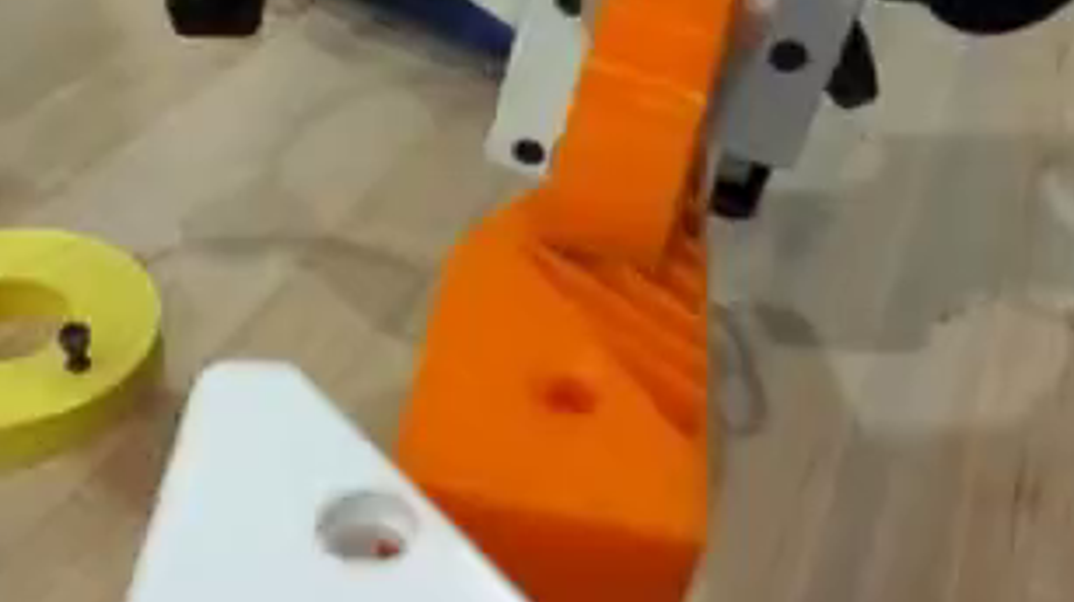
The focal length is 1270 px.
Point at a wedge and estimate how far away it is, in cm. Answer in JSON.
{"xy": [575, 362], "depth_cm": 16.8}
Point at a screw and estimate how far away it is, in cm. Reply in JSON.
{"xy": [75, 341], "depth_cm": 36.1}
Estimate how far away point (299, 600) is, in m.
0.12
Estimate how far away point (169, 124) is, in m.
0.50
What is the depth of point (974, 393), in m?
0.43
